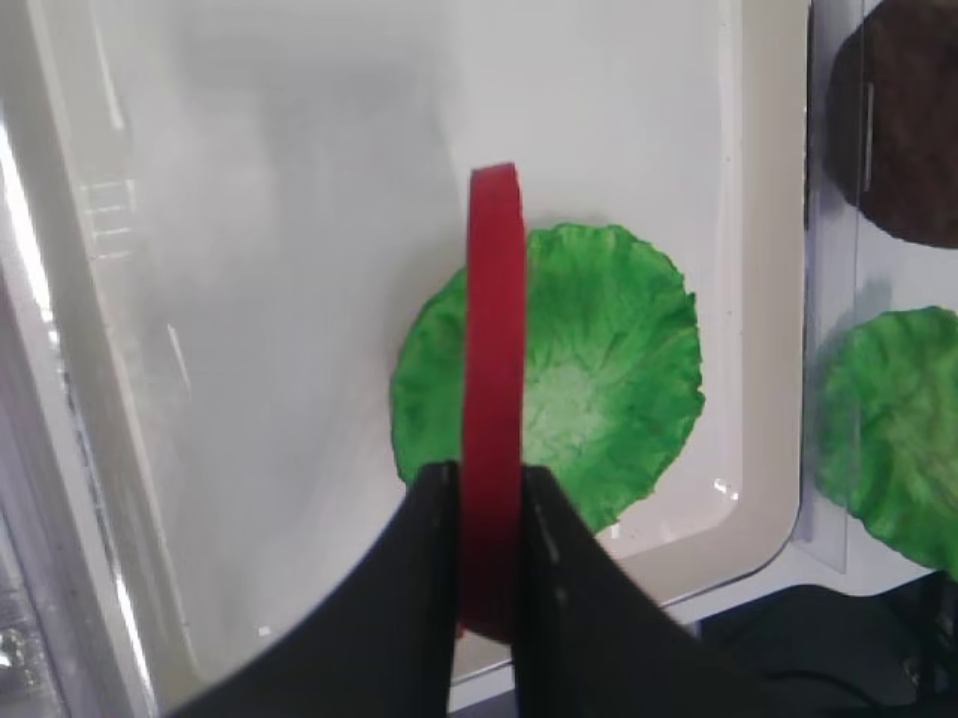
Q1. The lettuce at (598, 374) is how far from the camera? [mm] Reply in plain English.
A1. The lettuce at (598, 374) lies at roughly 262 mm from the camera.

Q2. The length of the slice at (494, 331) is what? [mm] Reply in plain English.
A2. The longest measurement of the slice at (494, 331) is around 67 mm.

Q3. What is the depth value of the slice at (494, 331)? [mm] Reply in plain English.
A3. From the lens, the slice at (494, 331) is about 100 mm away.

